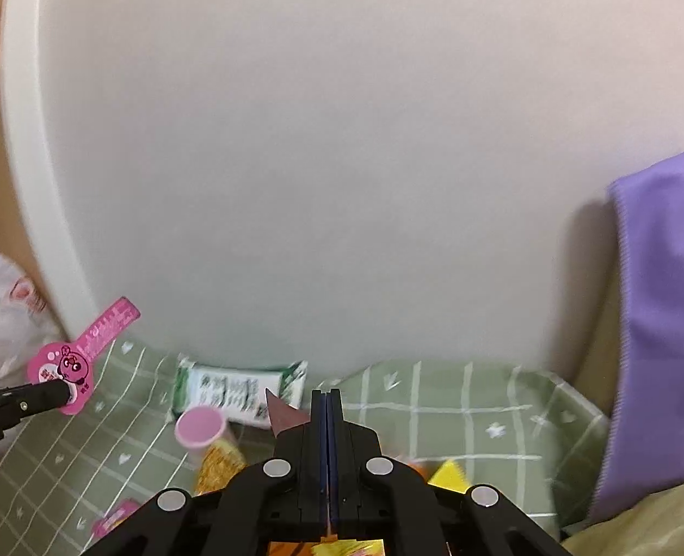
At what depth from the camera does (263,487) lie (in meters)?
0.07

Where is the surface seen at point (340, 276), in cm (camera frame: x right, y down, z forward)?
(-0.1, -0.1, 29.8)

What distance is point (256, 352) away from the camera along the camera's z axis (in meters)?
0.36

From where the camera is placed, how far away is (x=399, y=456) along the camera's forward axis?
24.6 cm

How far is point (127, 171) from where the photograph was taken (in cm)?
28.8

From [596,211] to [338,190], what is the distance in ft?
0.70

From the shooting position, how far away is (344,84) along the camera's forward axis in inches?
8.78

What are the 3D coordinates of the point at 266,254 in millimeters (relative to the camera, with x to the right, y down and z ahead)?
(-68, -22, 304)

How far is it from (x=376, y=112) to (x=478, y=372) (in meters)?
0.23

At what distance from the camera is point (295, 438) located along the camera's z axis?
3.48 inches

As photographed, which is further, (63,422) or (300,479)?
(63,422)

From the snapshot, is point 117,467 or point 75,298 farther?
point 75,298

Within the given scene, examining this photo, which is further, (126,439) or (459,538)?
(126,439)

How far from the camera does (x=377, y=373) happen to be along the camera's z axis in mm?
298

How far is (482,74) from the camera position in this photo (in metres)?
0.20

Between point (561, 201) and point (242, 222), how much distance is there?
272 millimetres

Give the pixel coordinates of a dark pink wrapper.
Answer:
(285,414)

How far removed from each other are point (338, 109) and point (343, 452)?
23.1 centimetres
